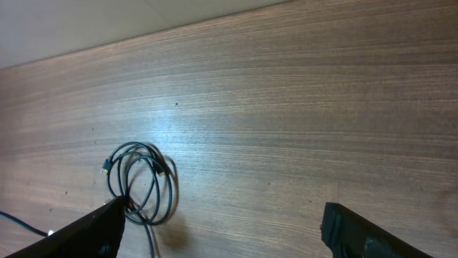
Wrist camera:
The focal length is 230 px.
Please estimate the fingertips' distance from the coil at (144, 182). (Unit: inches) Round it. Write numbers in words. sixteen inches
